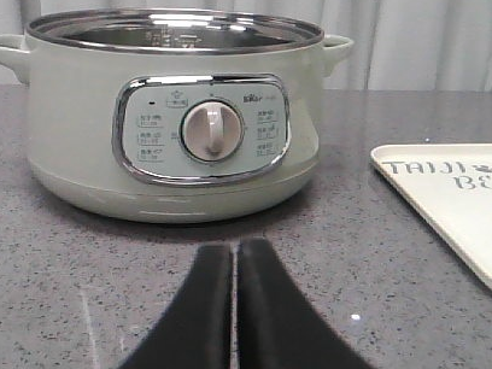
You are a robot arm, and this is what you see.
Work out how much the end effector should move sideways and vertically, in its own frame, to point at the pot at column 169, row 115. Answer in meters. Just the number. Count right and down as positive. -0.034, 0.057
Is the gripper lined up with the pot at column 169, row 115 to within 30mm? No.
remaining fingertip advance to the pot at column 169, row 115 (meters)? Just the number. 0.254
